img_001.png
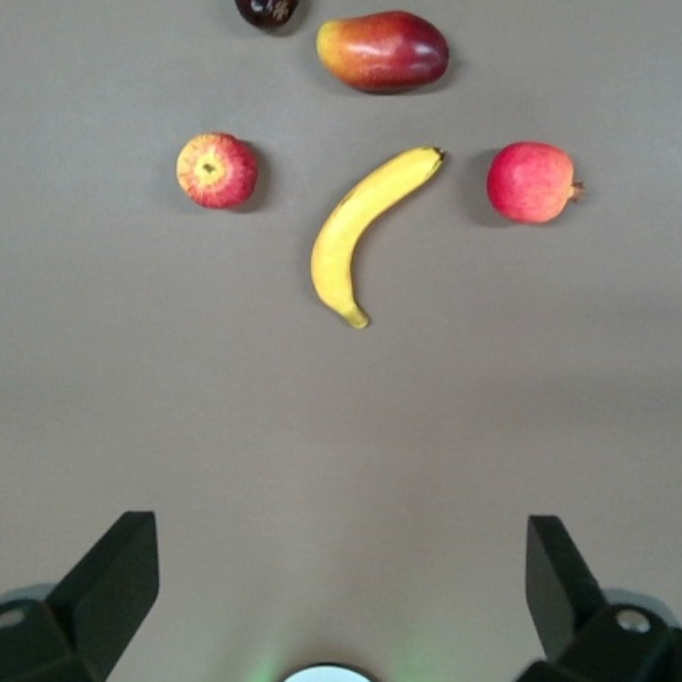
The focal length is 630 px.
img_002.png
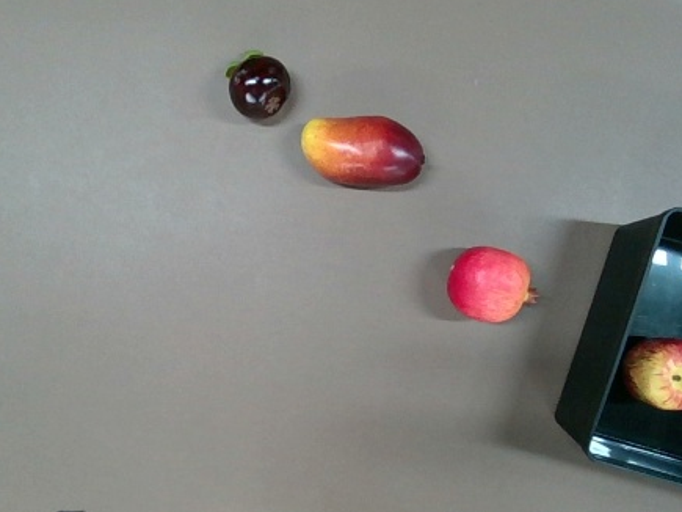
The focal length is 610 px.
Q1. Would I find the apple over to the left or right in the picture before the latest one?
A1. Left.

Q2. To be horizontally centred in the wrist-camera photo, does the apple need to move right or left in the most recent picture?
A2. Left.

